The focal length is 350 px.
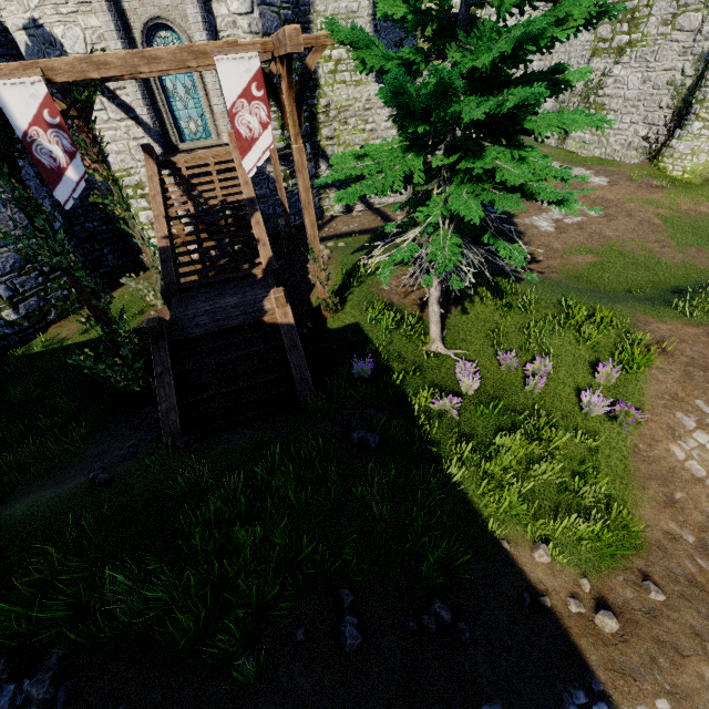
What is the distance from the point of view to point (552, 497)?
668 centimetres

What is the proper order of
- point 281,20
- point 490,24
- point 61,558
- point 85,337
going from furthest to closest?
point 281,20 > point 85,337 > point 490,24 > point 61,558

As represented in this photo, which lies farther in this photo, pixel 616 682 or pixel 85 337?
pixel 85 337

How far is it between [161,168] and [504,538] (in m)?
15.0

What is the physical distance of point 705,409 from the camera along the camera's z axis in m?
7.74

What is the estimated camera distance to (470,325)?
11.1 meters

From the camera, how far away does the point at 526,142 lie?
26.8 metres

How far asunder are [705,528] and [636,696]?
3390mm

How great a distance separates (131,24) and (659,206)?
23.9 meters

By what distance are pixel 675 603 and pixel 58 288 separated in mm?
20727

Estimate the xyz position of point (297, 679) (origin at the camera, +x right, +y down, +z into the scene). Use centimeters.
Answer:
(-65, 371, 404)

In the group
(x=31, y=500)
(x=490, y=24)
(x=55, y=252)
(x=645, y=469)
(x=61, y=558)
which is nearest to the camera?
(x=61, y=558)

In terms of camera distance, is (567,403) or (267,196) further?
(267,196)

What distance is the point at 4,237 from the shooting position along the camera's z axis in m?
7.11

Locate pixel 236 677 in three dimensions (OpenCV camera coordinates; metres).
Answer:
(-1.28, 3.50, 3.84)

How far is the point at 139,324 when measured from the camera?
14.4 meters

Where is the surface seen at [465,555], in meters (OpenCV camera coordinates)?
(1.77, 3.20, 5.65)

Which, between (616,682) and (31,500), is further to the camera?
(31,500)

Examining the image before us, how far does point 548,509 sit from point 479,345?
4.90 m

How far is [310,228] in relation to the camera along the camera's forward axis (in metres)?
9.29

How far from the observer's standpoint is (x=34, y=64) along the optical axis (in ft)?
20.4

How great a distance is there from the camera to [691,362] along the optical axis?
8547 millimetres

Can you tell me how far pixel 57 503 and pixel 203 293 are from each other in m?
6.41
